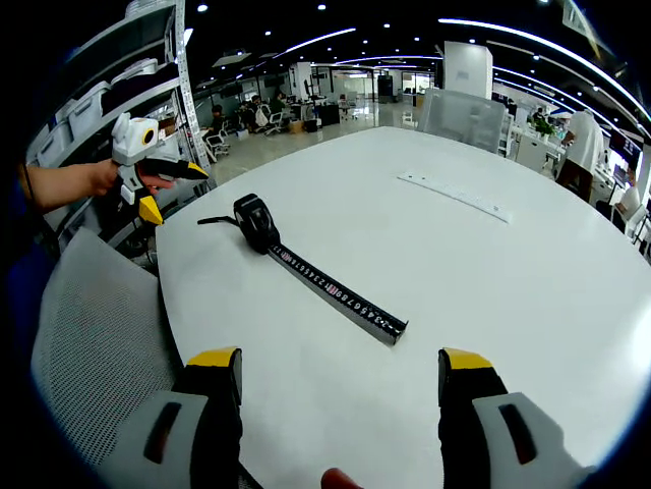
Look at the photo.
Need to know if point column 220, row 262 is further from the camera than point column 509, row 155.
no
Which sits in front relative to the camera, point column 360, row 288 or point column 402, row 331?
Point column 402, row 331, by the look of it.
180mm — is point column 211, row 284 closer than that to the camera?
no
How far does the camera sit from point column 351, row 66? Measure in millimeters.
It's roughly 4823mm from the lens.
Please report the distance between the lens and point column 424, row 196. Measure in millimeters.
Depth: 441mm.
